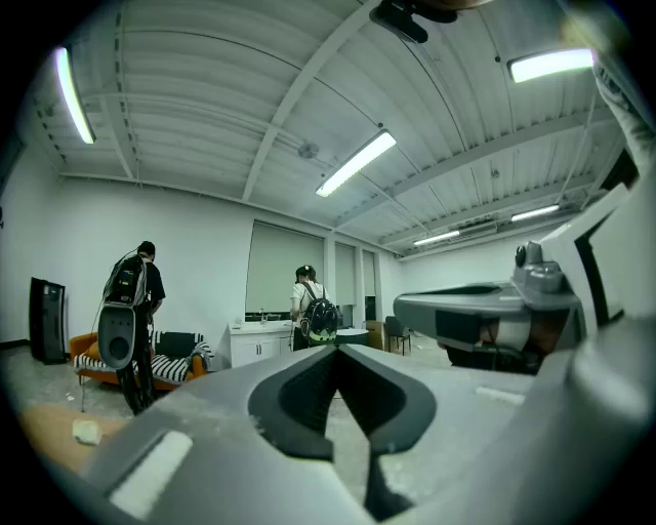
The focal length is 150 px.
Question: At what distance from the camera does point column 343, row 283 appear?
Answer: In camera coordinates, point column 343, row 283 has a depth of 344.5 cm.

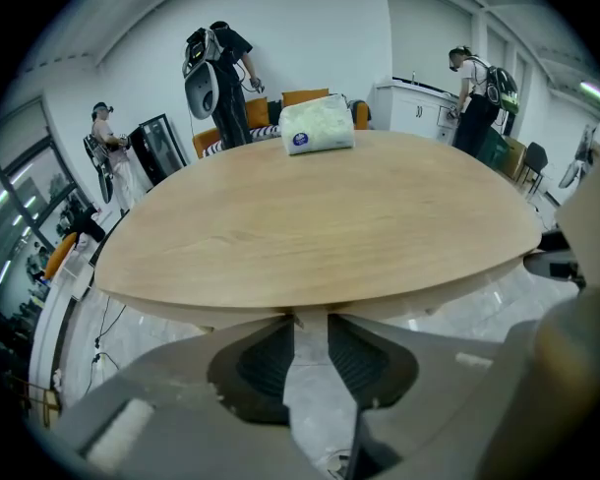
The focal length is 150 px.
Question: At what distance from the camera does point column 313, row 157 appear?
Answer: In camera coordinates, point column 313, row 157 has a depth of 24.5 cm.

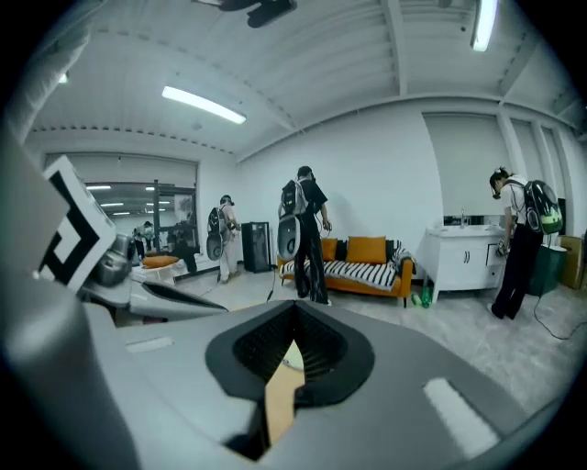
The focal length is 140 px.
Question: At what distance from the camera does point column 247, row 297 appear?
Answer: In camera coordinates, point column 247, row 297 has a depth of 173.0 cm.

